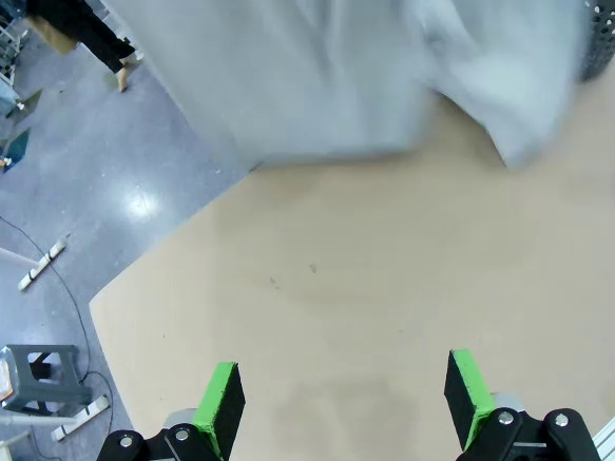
* **nearest pick (pixel (539, 172), pixel (148, 126)):** Pixel (539, 172).
* **nearest pick (pixel (125, 380), pixel (25, 327)):** Pixel (125, 380).
* **nearest pick (pixel (397, 173), pixel (149, 186)):** Pixel (397, 173).
* **camera-to-pixel (166, 385) distance:** 0.505 m.
